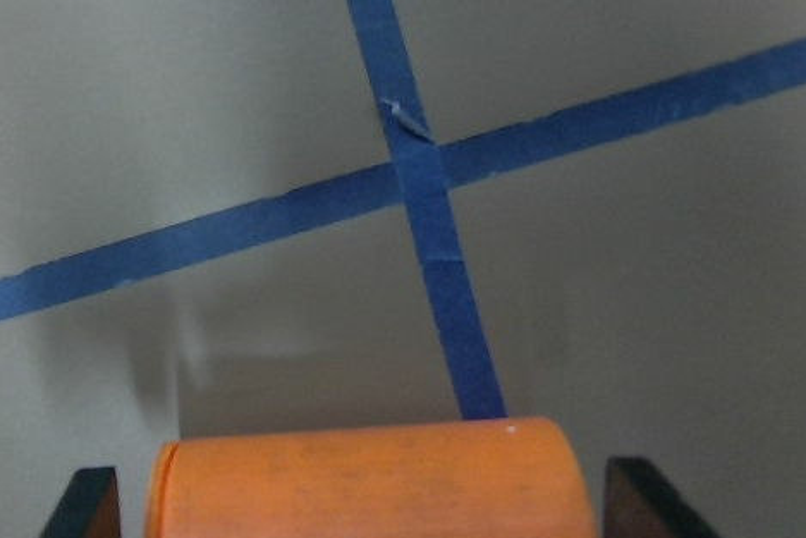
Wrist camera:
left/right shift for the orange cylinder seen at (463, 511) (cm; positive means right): 2
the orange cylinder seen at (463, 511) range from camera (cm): 14
